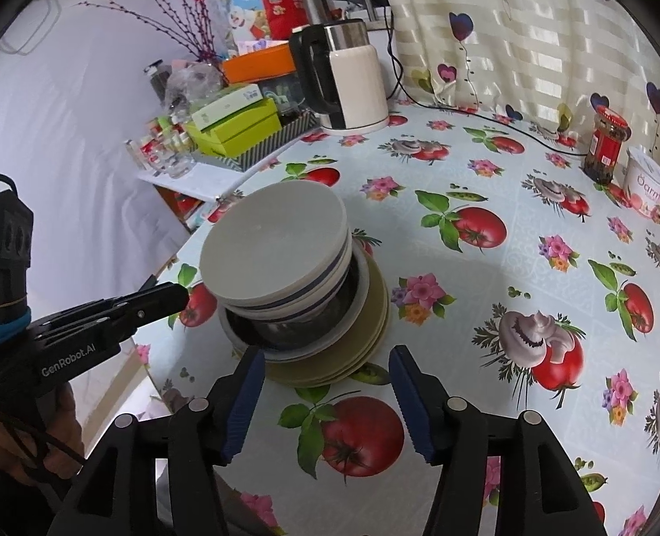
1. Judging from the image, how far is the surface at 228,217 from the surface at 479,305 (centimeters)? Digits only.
23.2
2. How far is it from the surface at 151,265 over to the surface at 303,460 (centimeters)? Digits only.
116.1
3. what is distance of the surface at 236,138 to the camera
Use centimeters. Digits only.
48.7
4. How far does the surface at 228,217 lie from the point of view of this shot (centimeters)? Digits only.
20.6
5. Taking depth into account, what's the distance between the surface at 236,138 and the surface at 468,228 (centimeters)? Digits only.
46.4
